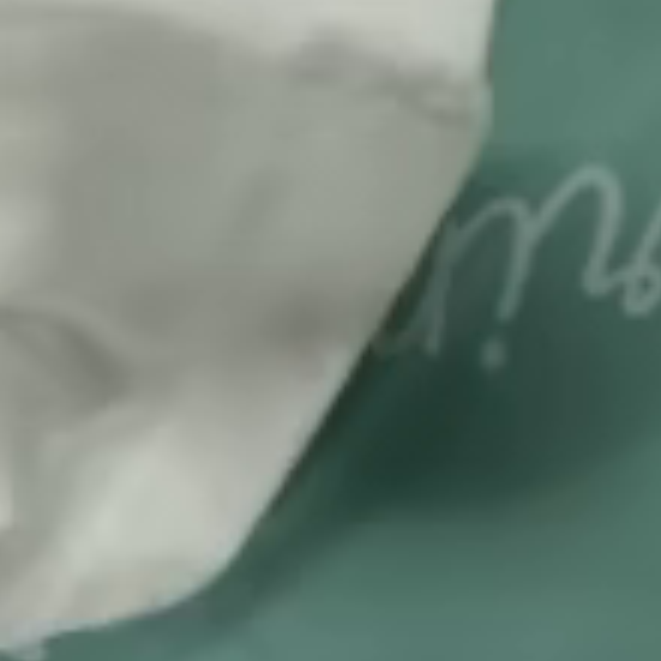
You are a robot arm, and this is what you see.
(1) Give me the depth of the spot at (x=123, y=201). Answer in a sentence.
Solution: The depth of the spot at (x=123, y=201) is 18.9cm.
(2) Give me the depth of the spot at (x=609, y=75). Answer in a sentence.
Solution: The depth of the spot at (x=609, y=75) is 17.3cm.
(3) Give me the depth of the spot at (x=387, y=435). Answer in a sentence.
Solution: The depth of the spot at (x=387, y=435) is 19.7cm.
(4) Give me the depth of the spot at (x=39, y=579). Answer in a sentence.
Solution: The depth of the spot at (x=39, y=579) is 20.5cm.
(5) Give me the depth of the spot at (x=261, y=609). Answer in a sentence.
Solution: The depth of the spot at (x=261, y=609) is 21.4cm.
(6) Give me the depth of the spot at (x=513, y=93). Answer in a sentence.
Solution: The depth of the spot at (x=513, y=93) is 17.9cm.
